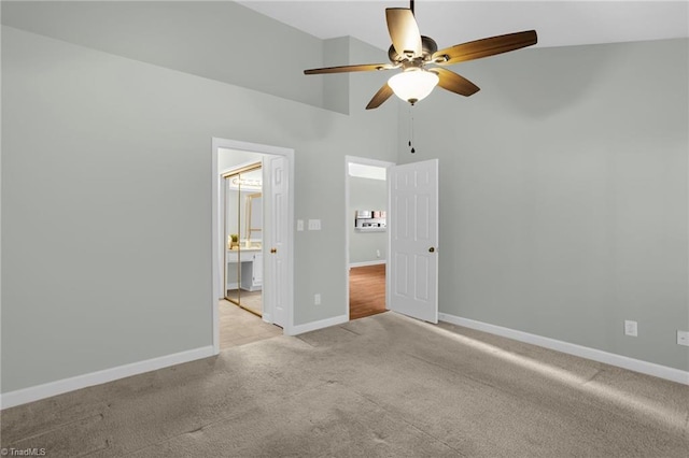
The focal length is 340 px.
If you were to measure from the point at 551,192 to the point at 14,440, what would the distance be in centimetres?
451

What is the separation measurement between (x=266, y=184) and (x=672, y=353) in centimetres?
424

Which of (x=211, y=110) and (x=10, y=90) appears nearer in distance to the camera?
(x=10, y=90)

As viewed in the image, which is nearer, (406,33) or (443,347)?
(406,33)

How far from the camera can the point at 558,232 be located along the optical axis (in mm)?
3391

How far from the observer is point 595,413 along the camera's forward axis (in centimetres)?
232

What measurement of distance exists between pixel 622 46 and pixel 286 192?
336cm

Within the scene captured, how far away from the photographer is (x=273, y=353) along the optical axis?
10.9 ft

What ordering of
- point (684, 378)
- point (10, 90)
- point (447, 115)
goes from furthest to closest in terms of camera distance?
point (447, 115)
point (684, 378)
point (10, 90)

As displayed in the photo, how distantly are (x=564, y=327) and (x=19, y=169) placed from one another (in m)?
4.71

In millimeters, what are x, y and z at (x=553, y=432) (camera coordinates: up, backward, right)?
(-1250, -2107, 1283)

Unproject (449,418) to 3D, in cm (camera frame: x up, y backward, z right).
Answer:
(-124, -224, 68)

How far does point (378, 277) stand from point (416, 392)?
198 inches

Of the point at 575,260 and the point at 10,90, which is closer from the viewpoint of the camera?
the point at 10,90

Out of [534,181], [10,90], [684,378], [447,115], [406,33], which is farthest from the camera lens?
[447,115]

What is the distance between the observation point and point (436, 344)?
11.7 feet

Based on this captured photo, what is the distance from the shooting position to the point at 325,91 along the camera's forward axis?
4.53m

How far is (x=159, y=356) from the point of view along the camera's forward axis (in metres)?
2.97

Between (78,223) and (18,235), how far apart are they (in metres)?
0.34

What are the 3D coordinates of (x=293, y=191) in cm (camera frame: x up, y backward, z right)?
(41, -382, -57)

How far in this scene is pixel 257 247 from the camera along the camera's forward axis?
585cm

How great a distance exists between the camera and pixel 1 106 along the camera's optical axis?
7.59ft

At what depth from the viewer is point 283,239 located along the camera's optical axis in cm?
389
